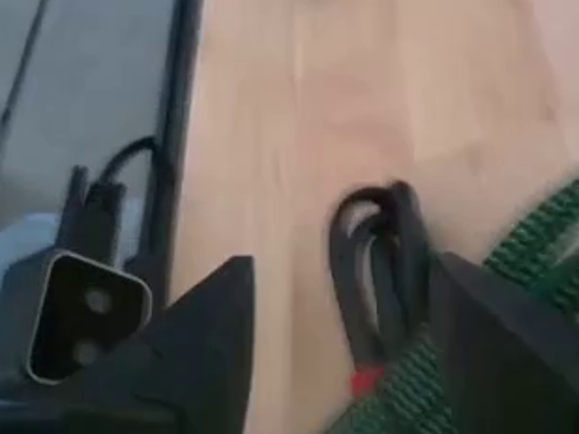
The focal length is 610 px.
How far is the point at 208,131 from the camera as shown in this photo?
0.261 metres

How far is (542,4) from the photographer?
0.190 m

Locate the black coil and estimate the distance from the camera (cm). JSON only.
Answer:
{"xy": [379, 257], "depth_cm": 16.6}

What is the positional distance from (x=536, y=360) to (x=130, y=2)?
2192 mm

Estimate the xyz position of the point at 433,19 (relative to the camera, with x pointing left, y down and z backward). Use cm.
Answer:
(-5.2, -7.1, -21.4)

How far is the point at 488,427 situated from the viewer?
86mm

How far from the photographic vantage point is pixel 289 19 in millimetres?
260

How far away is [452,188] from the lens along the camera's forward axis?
0.606 feet

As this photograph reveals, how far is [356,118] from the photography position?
21.7cm

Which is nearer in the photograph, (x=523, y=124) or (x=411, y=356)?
(x=411, y=356)

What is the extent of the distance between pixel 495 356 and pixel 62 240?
17.2cm

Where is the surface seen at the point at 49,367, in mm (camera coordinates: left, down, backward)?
(72, 45, -186)

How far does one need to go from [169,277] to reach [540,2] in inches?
6.51

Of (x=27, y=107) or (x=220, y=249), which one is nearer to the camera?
(x=220, y=249)

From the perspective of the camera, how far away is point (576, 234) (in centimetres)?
11.3

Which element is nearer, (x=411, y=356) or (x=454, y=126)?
(x=411, y=356)

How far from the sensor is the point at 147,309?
22.0cm

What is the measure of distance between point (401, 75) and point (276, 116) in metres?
0.054
